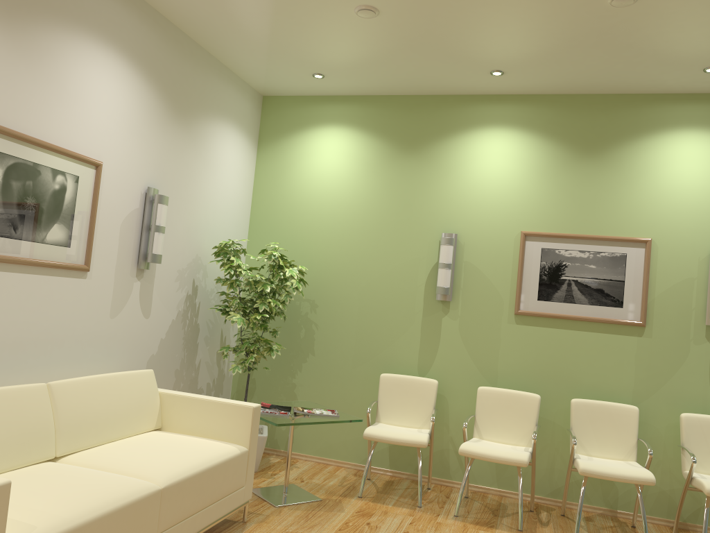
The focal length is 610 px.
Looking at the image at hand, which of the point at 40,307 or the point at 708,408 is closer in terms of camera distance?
the point at 40,307

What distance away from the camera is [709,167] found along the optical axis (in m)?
4.78

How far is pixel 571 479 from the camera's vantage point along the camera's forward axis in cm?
488

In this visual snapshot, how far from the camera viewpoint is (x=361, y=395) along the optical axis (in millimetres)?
5428

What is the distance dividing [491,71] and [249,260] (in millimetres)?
2743

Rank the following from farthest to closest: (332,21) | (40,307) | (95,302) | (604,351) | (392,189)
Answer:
(392,189) → (604,351) → (332,21) → (95,302) → (40,307)

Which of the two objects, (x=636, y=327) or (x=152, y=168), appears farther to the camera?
(x=636, y=327)

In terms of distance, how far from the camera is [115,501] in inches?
105

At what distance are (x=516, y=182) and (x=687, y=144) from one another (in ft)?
4.36

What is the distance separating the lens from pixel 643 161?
4.92 metres

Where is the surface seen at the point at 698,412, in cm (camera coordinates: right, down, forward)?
(260, 111, 466)

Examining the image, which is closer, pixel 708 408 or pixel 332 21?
pixel 332 21

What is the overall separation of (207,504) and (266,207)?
122 inches

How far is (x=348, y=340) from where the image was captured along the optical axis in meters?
5.50

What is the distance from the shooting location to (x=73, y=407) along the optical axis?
10.8 feet

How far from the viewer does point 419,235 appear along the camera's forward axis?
17.7 feet

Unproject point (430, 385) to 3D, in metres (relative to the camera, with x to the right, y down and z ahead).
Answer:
(0.63, 0.99, 5.10)

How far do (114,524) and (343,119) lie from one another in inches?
159

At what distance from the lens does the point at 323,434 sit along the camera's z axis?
18.0ft

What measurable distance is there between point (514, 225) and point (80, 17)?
3526 mm

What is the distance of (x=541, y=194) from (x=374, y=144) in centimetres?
153

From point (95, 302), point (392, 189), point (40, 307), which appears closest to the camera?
point (40, 307)

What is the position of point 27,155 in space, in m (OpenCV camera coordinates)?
(-1.78, -0.60, 3.34)
